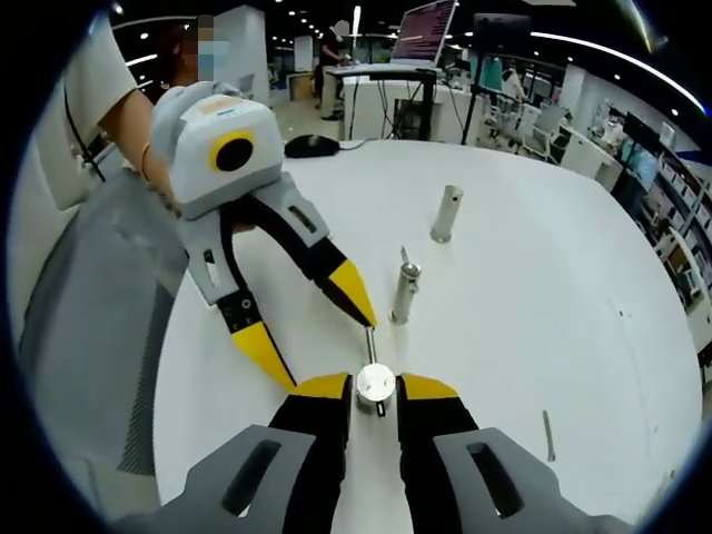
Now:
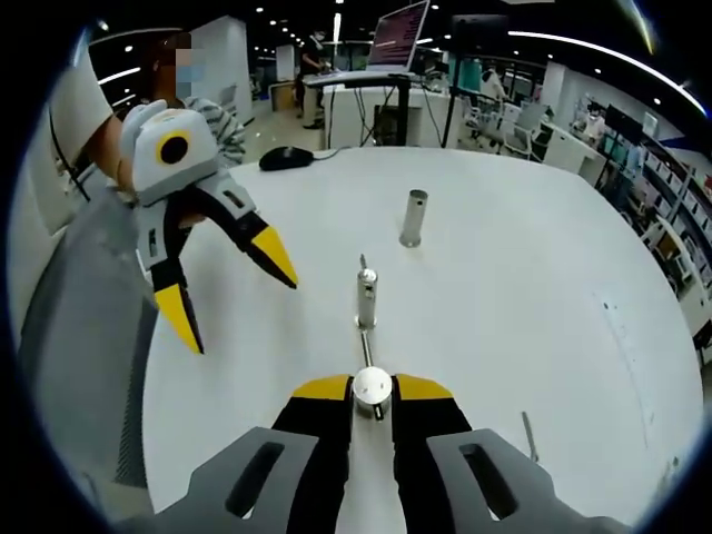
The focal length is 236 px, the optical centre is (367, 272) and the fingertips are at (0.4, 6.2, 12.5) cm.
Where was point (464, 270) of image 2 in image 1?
[493, 270]
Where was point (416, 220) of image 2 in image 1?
[449, 216]
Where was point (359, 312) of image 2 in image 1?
[395, 305]
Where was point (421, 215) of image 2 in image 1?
[455, 211]
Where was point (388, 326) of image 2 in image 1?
[419, 321]
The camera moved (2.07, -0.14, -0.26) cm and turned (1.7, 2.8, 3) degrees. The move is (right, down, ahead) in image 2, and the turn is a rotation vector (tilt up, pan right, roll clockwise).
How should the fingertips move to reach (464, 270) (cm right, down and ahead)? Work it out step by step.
In image 1: (493, 270)
Lens distortion: too large to triangulate
Estimated depth: about 24.5 cm
Right of the camera: about 10.6 cm
Down from the camera: about -0.1 cm
From the fingertips = (right, down, depth) - fingertips = (10.6, -0.1, 24.5) - (0.4, 6.2, 12.5) = (10.2, -6.3, 12.0) cm
Is that point where the fingertips would close? no
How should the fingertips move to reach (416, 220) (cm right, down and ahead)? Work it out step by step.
In image 1: (449, 216)
Lens distortion: too large to triangulate
Estimated depth: about 24.0 cm
Right of the camera: about 5.1 cm
Down from the camera: about -5.4 cm
From the fingertips = (right, down, depth) - fingertips = (5.1, -5.4, 24.0) - (0.4, 6.2, 12.5) = (4.7, -11.6, 11.5) cm
Is that point where the fingertips would close? no
